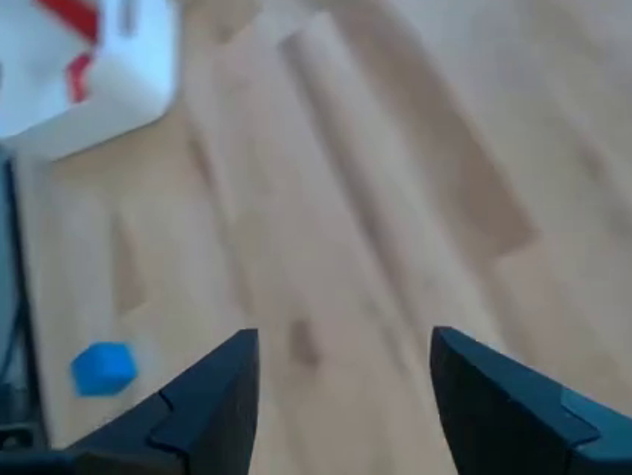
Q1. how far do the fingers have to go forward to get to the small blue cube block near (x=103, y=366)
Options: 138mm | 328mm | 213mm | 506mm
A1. 213mm

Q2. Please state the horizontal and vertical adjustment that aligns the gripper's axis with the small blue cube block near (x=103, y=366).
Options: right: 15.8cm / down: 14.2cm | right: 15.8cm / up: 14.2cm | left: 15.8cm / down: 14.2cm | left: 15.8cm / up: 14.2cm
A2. left: 15.8cm / down: 14.2cm

